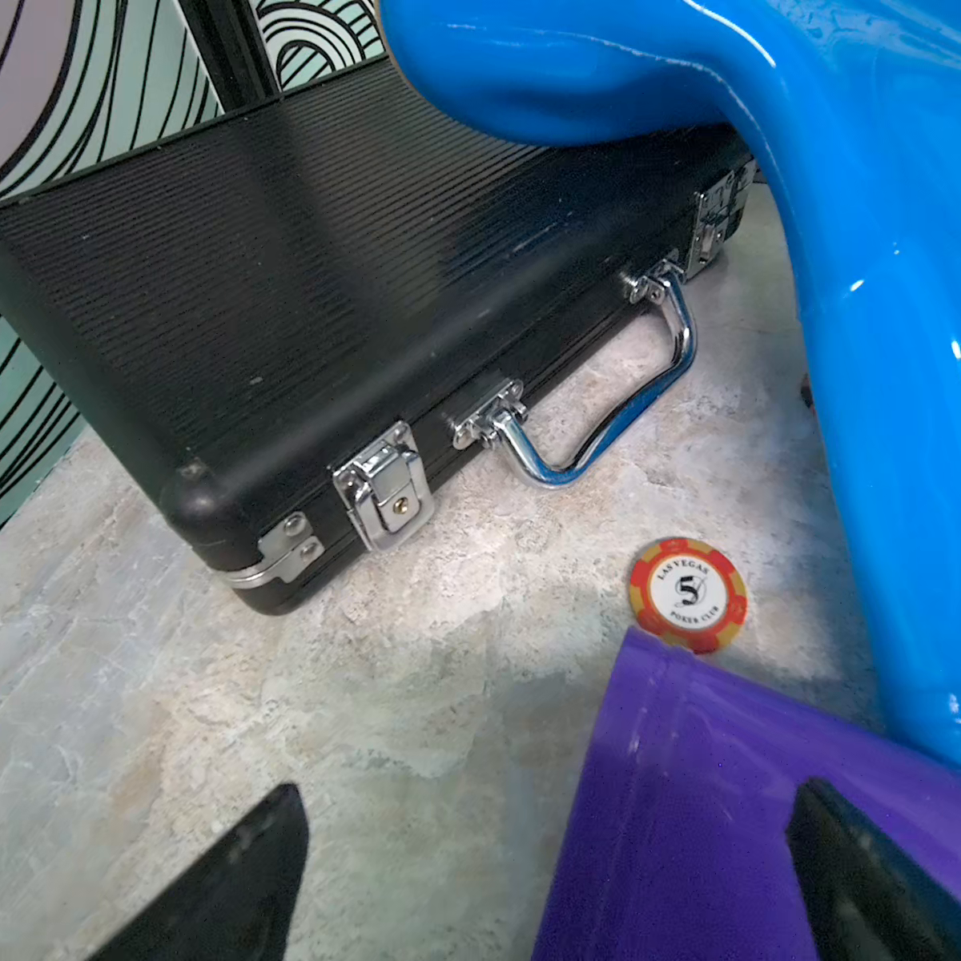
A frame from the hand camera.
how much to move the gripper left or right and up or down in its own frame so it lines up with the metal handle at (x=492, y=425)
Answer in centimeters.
left 2.0 cm, then up 2.0 cm
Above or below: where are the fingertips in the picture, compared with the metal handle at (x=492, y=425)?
below
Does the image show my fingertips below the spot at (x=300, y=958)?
no
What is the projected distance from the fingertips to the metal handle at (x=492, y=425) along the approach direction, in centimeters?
11.9 cm
